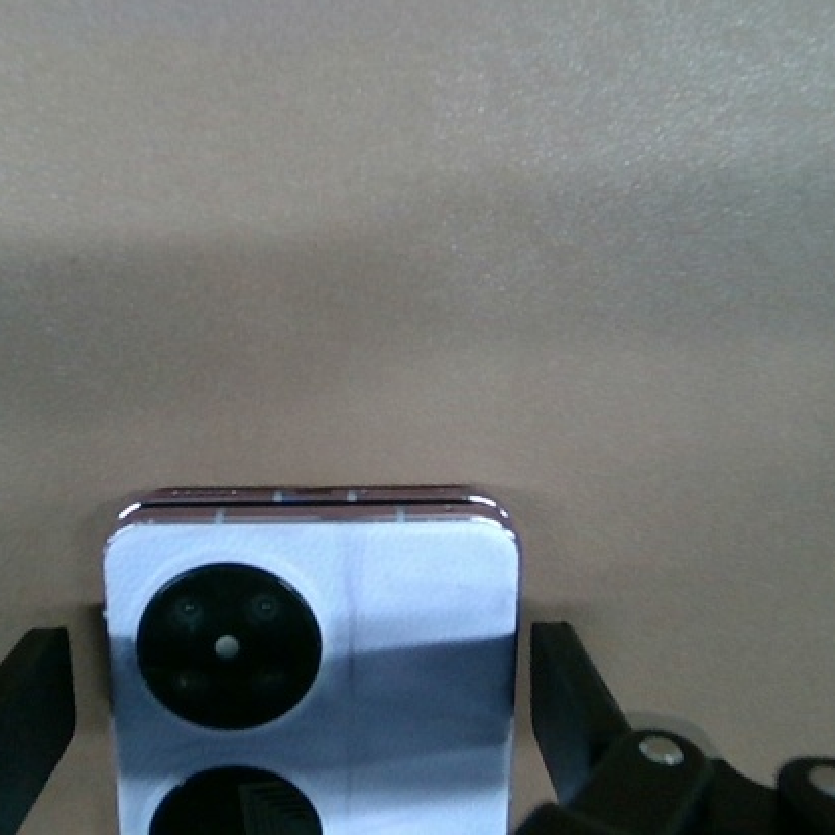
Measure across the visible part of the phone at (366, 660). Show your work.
Actual span ≈ 7.1 cm
Endpoints: (111, 660), (515, 660)
Span in the image = 515 - 111 = 404 px
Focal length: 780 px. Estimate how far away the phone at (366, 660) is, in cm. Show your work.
Depth = focal length * actual span / span in the image = 780 * 7.1 / 404 = 13.7 cm
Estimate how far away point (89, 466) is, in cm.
14.5
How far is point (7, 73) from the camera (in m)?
0.132
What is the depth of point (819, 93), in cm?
13.7
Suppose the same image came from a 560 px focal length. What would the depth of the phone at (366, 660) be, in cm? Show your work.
Depth = focal length * actual span / span in the image = 560 * 7.1 / 404 = 9.8 cm
